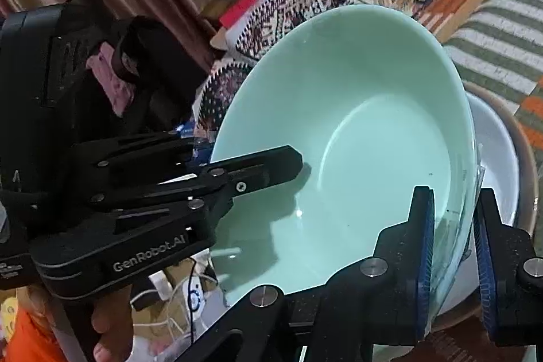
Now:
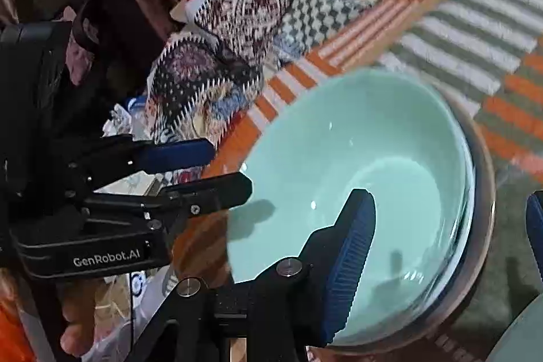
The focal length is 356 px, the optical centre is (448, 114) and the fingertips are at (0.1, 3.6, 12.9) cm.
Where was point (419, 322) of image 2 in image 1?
[469, 301]
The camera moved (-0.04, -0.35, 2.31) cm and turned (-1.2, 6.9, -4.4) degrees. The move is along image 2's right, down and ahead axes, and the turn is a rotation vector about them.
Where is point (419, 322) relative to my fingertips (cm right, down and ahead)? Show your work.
Match in image 1: (469, 301)
Lens distortion: too large to triangulate
Estimated depth ≈ 12.6 cm
Right of the camera ≈ -1.1 cm
Down from the camera ≈ 8.4 cm
Offset = (right, down, depth) - fingertips = (-1.1, 8.4, 12.6) - (0.1, 3.6, 12.9) = (-1.2, 4.8, -0.3) cm
If I closed now, would that point be between the fingertips? no
